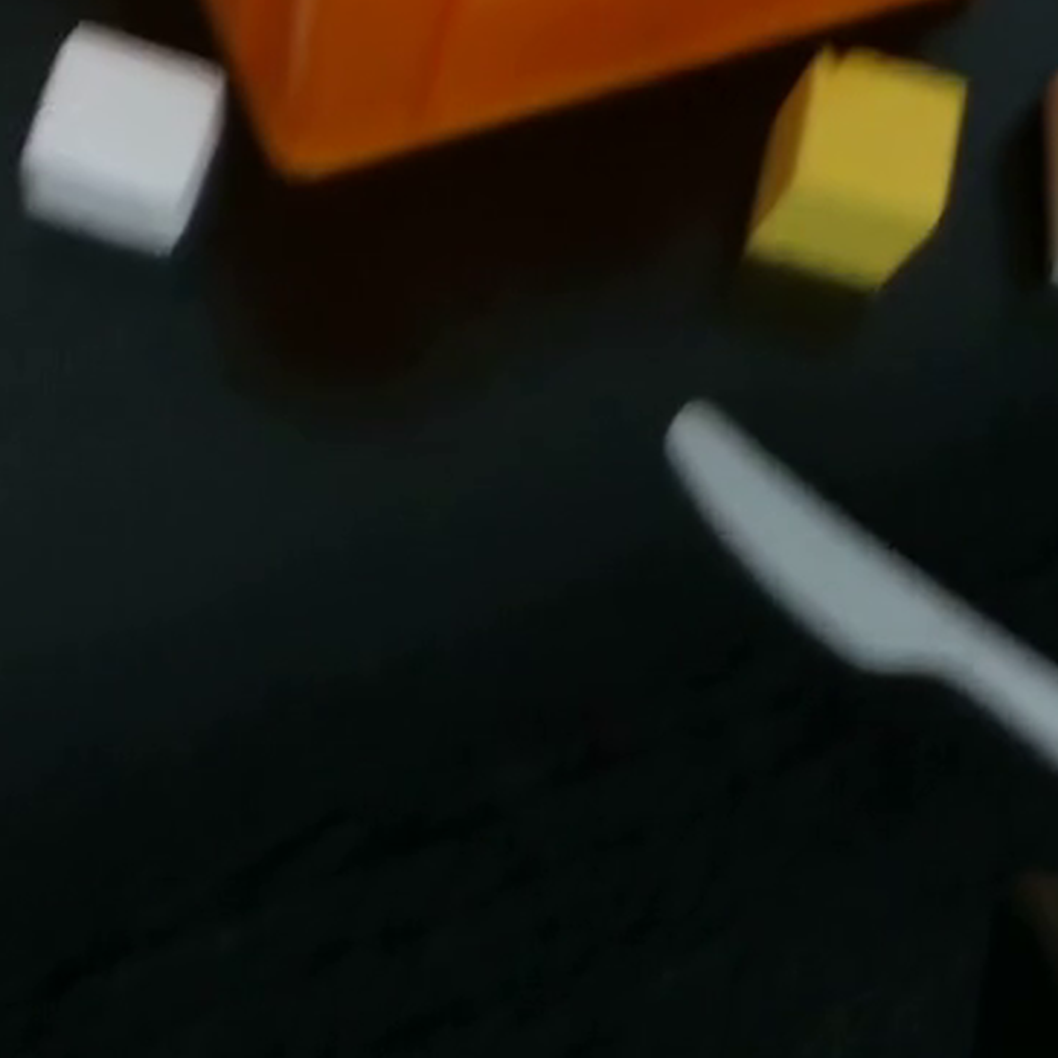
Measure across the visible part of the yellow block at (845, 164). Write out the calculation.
True span ≈ 4.3 cm
Opposite edges: (772, 146), (950, 190)
Apparent span = √((950 − 772)² + (190 − 146)²) = 183 px
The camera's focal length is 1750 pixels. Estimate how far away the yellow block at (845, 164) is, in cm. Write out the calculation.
Depth = focal length × true span / apparent span = 1750 × 4.3 / 183 = 41.1 cm
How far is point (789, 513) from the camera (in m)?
0.42
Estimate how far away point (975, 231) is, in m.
0.45
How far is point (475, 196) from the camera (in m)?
0.44
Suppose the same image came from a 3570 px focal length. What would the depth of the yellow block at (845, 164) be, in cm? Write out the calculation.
Depth = focal length × true span / apparent span = 3570 × 4.3 / 183 = 83.9 cm
